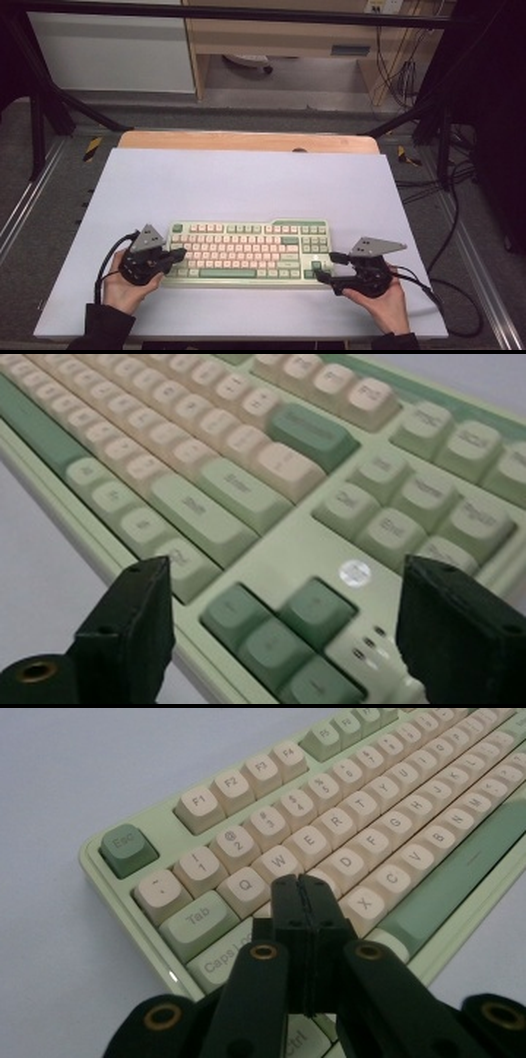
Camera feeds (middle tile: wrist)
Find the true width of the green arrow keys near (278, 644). approximately 1.7 cm
